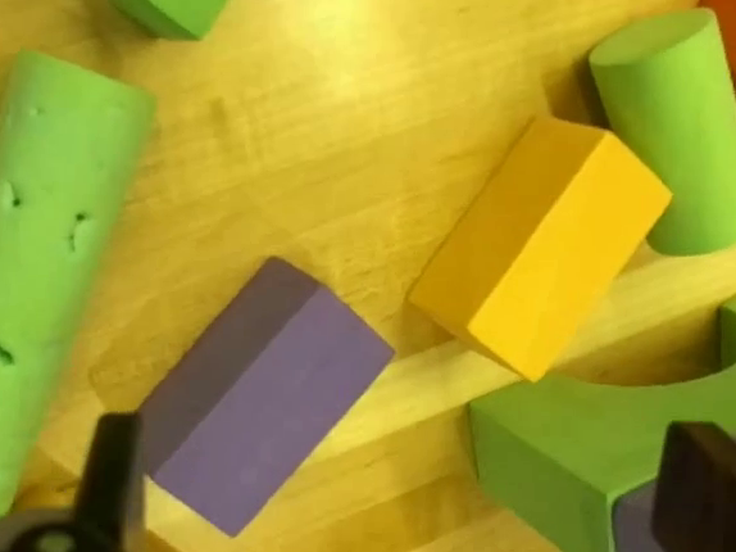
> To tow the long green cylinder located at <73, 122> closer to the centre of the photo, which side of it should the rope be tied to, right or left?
right
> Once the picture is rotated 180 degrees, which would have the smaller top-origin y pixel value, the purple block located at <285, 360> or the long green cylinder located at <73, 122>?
the purple block
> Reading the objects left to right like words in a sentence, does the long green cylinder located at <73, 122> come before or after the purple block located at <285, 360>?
before
